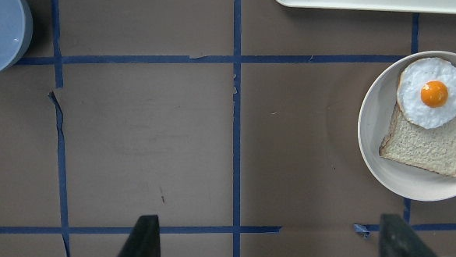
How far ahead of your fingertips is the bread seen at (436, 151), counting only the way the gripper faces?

about 12.6 inches

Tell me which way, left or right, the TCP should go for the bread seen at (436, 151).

right

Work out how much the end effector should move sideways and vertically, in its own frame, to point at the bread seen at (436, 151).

9.8 inches to the right, 2.1 inches down

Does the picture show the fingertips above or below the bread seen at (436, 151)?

below

